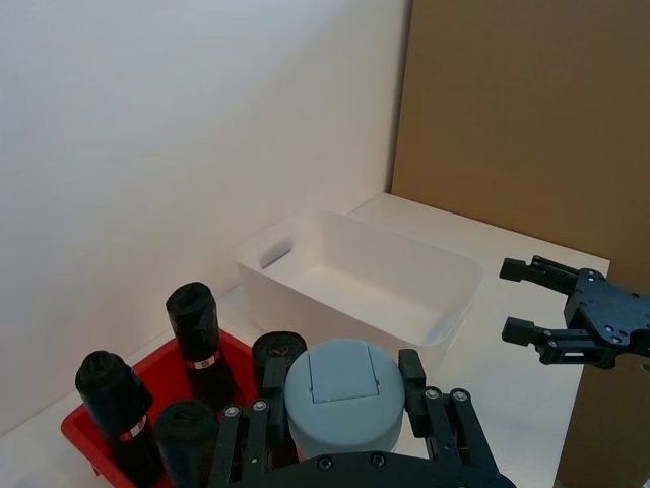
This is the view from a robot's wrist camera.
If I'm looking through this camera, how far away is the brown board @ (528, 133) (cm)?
74.4 cm
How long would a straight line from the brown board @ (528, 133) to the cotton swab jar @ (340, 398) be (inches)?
29.0 in
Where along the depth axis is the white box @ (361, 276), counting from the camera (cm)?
66.2 cm
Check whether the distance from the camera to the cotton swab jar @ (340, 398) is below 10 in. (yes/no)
yes
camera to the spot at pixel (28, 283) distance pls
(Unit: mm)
399 mm
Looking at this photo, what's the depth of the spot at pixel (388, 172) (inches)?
38.4 in
